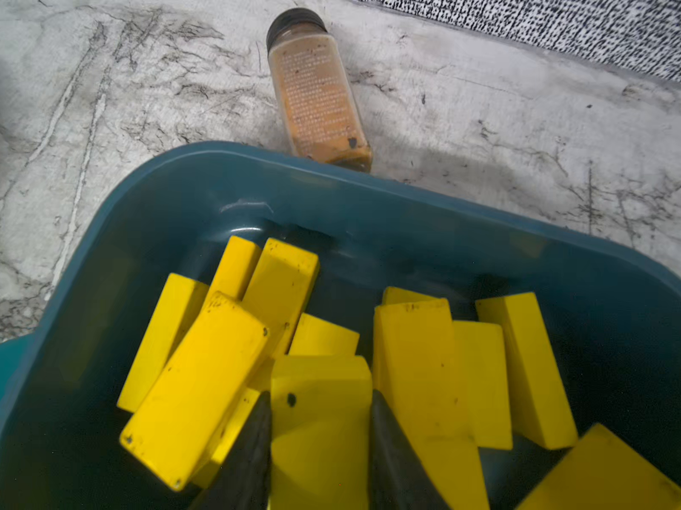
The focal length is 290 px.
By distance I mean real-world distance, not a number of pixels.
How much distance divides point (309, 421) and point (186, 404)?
5.7 cm

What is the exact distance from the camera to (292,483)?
0.075m

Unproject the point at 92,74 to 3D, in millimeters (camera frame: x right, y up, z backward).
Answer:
(-195, 132, -207)

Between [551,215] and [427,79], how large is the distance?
4.80 inches

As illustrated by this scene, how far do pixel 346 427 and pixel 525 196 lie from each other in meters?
0.181

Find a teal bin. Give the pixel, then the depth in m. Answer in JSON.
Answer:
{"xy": [364, 179], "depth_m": 0.119}

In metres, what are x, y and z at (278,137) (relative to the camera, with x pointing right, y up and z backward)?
(-0.044, 0.078, -0.199)

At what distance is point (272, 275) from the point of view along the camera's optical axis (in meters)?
0.142

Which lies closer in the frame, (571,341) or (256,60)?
(571,341)

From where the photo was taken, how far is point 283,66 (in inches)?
6.31

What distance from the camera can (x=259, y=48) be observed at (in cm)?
21.8

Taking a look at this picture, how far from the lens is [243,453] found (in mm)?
67

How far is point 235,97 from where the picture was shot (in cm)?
20.6

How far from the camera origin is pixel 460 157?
0.198 meters

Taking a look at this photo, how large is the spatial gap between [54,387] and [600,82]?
1.166ft

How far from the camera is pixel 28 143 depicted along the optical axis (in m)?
0.191

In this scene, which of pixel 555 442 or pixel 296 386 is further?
pixel 555 442
